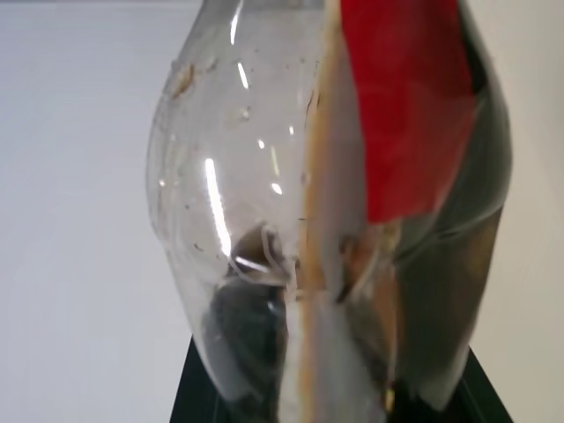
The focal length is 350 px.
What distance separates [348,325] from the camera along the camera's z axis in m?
0.057

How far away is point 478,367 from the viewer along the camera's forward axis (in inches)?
2.77

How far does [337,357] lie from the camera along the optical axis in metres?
0.055

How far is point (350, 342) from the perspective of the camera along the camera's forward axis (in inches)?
2.20

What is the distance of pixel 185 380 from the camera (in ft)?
0.211

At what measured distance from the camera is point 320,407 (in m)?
0.054

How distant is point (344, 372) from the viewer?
5.5cm

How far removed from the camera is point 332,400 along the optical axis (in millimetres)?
54
